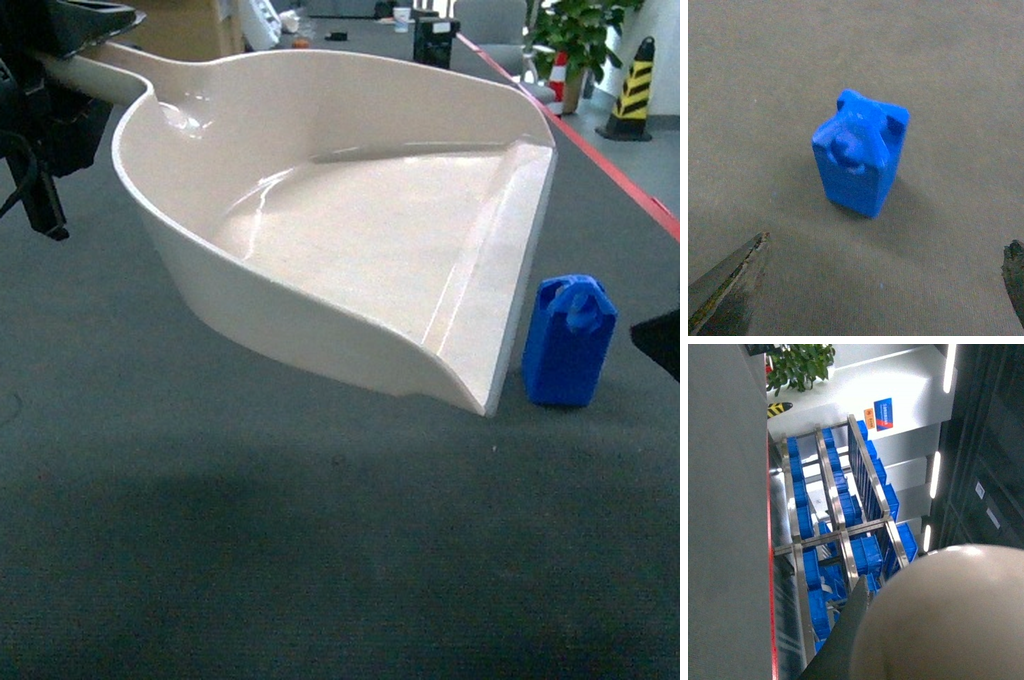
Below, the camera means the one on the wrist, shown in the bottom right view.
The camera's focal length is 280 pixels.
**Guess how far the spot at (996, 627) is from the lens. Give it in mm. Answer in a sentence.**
The estimated depth of the spot at (996, 627) from the camera is 63 mm.

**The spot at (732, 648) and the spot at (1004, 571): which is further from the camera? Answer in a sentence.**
Seen from the camera, of the spot at (732, 648) and the spot at (1004, 571) the further one is the spot at (732, 648).

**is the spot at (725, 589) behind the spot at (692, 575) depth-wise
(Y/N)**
Y

